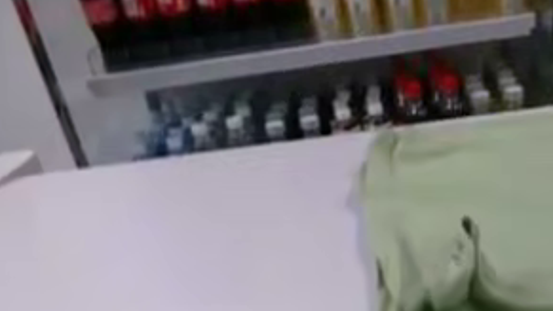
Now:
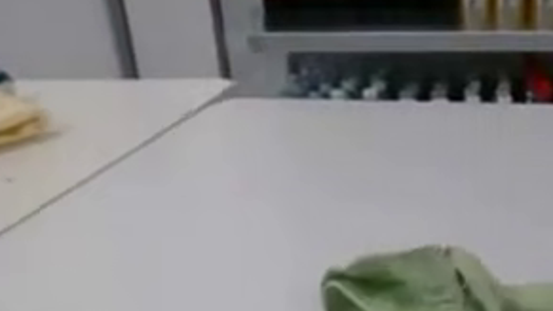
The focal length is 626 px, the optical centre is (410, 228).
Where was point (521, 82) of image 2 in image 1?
[390, 85]
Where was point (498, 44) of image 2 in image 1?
[358, 52]
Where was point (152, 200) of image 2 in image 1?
out of view
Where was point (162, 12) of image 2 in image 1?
[0, 64]
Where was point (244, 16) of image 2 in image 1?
[79, 60]
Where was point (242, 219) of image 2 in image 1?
out of view
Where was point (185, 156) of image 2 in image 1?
out of view
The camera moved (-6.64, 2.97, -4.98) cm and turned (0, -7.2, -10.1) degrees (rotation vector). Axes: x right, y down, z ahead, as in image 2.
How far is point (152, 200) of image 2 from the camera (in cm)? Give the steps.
Match in image 1: out of view, so can't triangulate
Estimated depth ≈ 38.0 cm
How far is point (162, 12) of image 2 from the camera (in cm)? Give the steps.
Match in image 1: (0, 64)
Lens distortion: too large to triangulate
Estimated depth ≈ 199.6 cm
